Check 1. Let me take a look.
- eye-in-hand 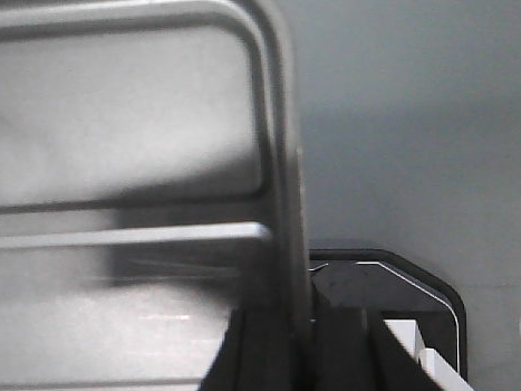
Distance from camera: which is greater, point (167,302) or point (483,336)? Point (483,336)
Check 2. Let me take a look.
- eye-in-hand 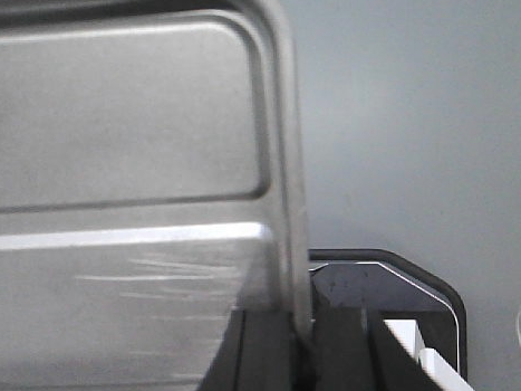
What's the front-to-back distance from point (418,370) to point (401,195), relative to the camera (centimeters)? ~88.6cm
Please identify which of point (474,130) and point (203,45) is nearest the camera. Point (203,45)
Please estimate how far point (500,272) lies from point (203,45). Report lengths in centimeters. ~94.1cm
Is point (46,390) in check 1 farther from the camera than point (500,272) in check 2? No
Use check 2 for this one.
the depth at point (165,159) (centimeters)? ~12.7cm
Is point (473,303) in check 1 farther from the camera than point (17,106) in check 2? Yes
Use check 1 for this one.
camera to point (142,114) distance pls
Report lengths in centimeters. ~13.7cm
